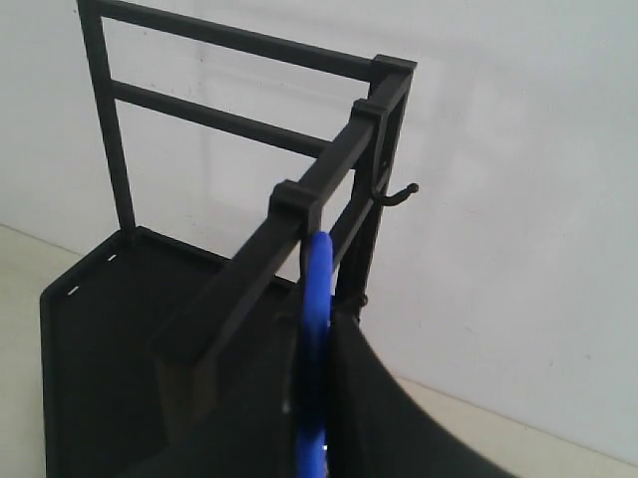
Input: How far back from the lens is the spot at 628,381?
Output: 0.453 m
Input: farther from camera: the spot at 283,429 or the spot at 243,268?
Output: the spot at 243,268
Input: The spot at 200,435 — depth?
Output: 0.068 m
